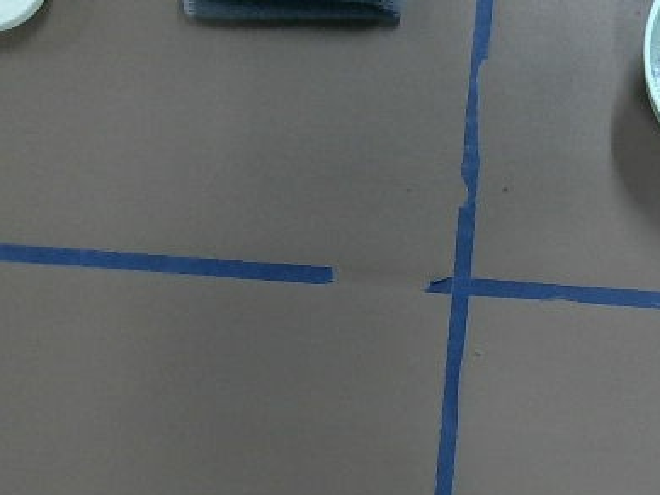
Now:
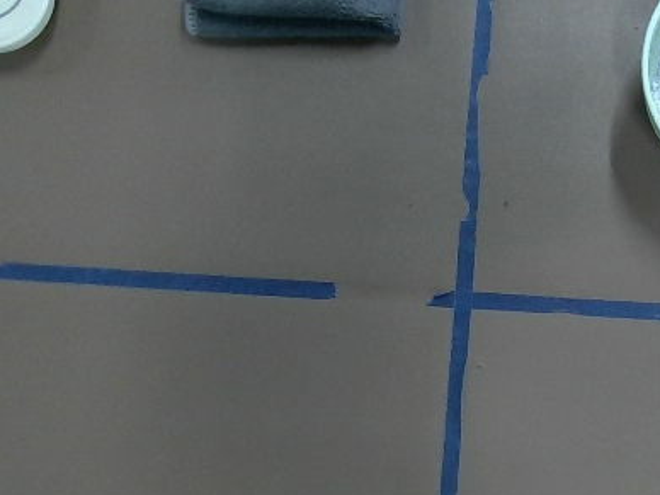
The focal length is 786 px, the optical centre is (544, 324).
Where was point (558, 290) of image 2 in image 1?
[557, 277]
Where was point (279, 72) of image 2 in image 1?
[277, 54]
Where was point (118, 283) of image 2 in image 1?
[113, 265]
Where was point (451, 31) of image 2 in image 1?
[451, 14]
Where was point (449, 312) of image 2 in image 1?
[447, 298]
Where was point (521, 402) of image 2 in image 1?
[518, 389]
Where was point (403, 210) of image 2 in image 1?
[402, 194]
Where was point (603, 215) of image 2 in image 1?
[602, 202]
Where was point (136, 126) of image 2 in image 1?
[133, 107]
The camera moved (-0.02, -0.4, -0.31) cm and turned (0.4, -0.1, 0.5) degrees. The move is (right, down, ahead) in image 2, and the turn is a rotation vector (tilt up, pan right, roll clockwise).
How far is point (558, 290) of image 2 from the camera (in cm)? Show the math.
Match in image 1: (557, 277)
Lens distortion: small
Without the rotation = (557, 277) rotated by (-0.4, 0.1, -0.5) degrees = (558, 282)
Parallax in y = 282 - 290 = -8 px, too small to triangulate
Depth ~ 45.2 cm
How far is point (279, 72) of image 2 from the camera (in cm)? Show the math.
Match in image 1: (277, 54)
Lens distortion: small
Without the rotation = (277, 54) rotated by (-0.4, 0.1, -0.5) degrees = (277, 63)
Parallax in y = 63 - 72 = -9 px, too small to triangulate
Depth ~ 45.1 cm
